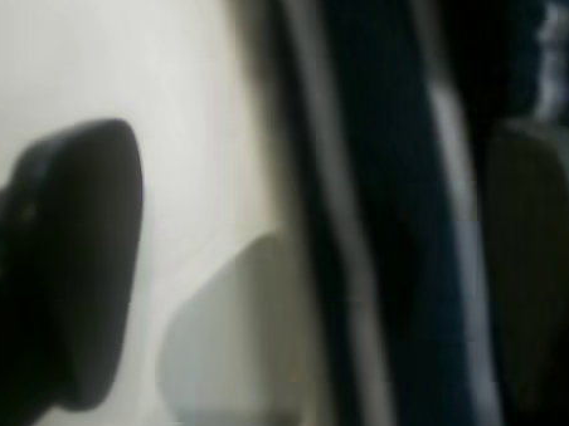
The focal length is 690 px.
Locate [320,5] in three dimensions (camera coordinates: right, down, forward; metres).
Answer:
(0.008, -0.047, 0.152)

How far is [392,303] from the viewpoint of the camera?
0.150m

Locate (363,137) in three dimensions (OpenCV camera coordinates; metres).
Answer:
(0.018, -0.017, 0.152)

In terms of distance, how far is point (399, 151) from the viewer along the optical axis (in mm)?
151

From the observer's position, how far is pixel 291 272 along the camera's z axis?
0.494 feet

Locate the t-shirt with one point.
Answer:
[378, 241]

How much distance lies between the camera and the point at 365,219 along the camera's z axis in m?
0.151

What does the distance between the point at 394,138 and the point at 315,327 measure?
45mm

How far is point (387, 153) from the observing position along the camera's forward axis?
0.151 m

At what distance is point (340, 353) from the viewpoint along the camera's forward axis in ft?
0.491

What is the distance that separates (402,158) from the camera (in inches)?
5.94

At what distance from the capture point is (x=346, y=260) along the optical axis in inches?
5.93
